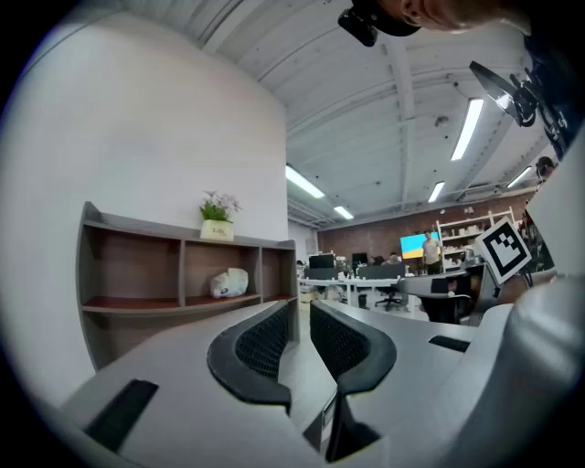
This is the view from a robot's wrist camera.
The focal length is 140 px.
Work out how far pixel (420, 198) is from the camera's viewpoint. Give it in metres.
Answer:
3.36
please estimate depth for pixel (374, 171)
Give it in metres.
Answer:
2.57
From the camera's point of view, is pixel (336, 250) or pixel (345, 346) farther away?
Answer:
pixel (336, 250)
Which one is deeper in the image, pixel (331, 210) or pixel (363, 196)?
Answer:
pixel (331, 210)
